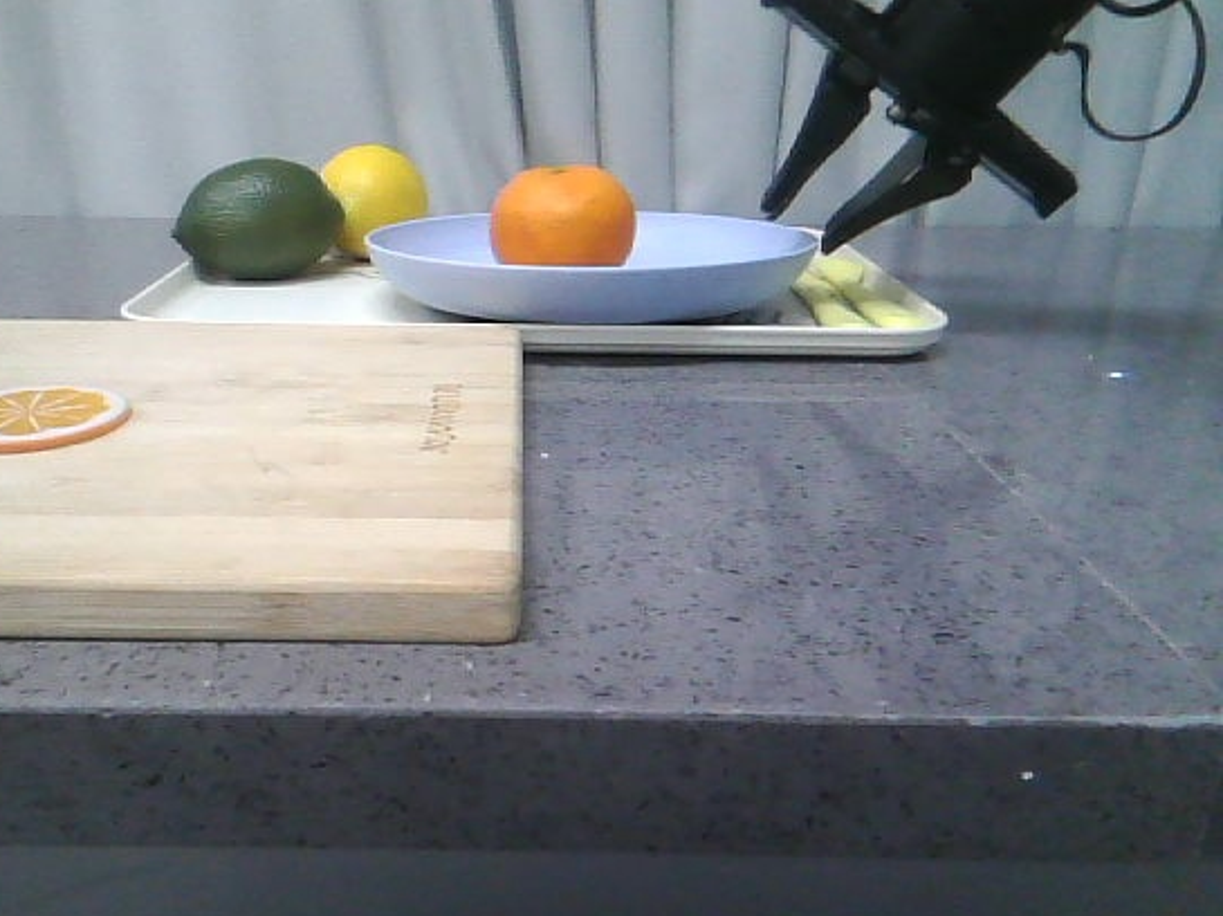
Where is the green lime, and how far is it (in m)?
(263, 218), 0.585 m
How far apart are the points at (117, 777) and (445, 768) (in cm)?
7.4
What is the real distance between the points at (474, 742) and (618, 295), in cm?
26.1
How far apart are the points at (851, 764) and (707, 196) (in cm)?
65.0
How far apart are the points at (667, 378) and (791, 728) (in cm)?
26.8
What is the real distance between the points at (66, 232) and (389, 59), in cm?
27.8
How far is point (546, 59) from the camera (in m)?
0.776
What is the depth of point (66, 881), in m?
0.286
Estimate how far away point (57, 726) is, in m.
0.245
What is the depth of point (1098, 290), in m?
0.868
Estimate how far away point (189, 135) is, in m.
0.832
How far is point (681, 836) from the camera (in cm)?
25.4
